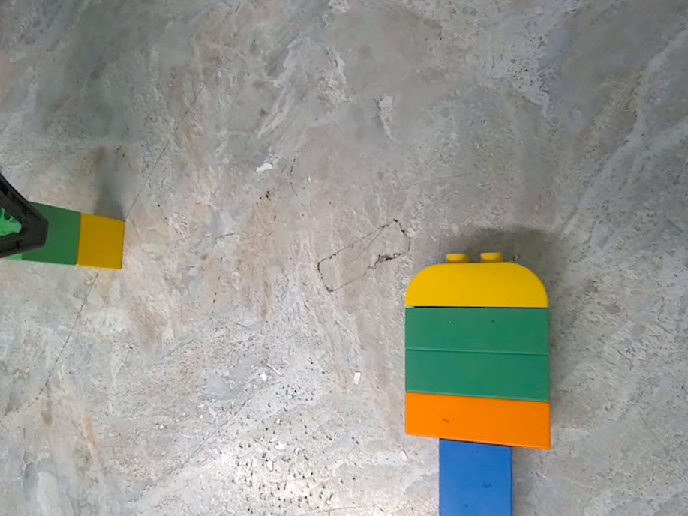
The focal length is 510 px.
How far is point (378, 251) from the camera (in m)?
0.288
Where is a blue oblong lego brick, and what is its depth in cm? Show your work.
Position in the image: (476, 467)
Edge pixels: (440, 489), (512, 489)
Size in pixels = 512 - 440 = 72 px
Physical size: about 3.1 cm
Depth = focal length * physical size / size in pixels = 510 * 3.1 / 72 = 22.0 cm
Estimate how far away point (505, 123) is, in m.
0.266
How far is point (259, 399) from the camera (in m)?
0.311
